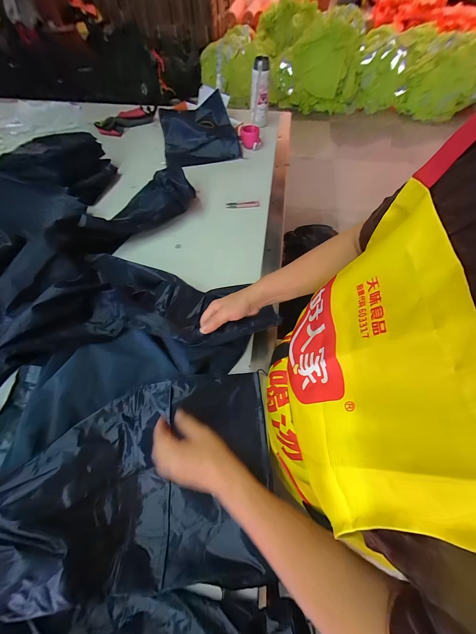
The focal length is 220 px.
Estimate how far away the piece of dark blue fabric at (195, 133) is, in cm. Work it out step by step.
Endpoints: (164, 149), (238, 136)
Physical size ~ 28.5 cm
Size in pixels = sqrt((238 - 164)**2 + (149 - 136)**2) = 75 px
Depth = focal length * physical size / size in pixels = 220 * 28.5 / 75 = 83.6 cm
